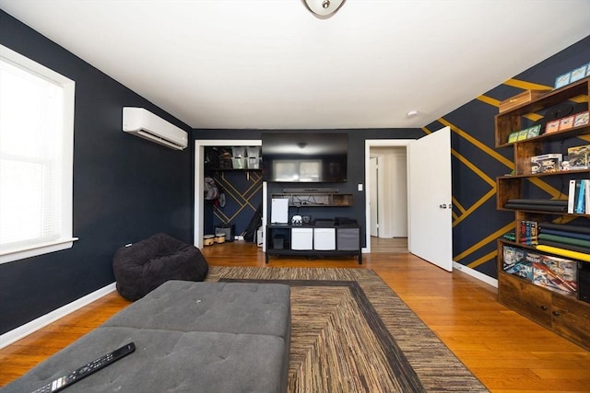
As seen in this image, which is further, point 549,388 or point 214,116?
point 214,116

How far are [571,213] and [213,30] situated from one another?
2998 millimetres

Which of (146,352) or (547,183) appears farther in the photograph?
(547,183)

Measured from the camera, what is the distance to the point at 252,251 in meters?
4.01

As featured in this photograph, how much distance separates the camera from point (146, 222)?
2.82 m

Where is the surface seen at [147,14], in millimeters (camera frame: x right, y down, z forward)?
(-1033, -1282, 1470)

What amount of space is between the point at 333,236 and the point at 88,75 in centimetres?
350

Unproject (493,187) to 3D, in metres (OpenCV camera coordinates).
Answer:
(2.35, -0.11, 2.48)

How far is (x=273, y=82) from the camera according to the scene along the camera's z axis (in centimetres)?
234

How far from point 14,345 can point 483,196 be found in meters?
4.61

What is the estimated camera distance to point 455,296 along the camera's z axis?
7.20 ft

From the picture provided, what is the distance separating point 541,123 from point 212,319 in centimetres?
313

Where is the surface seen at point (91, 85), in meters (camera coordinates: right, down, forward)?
(-2.04, -1.12, 2.10)

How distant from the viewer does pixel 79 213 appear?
6.53ft

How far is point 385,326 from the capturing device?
168 cm

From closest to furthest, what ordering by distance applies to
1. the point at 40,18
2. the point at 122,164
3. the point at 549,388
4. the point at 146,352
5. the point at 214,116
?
the point at 146,352, the point at 549,388, the point at 40,18, the point at 122,164, the point at 214,116

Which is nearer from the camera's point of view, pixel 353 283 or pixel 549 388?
pixel 549 388

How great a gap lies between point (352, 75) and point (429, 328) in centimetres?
244

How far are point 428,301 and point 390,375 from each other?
117cm

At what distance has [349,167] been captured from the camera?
12.9 feet

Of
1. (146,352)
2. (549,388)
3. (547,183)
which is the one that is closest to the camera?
(146,352)

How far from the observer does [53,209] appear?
1.82 meters

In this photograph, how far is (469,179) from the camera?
284 centimetres
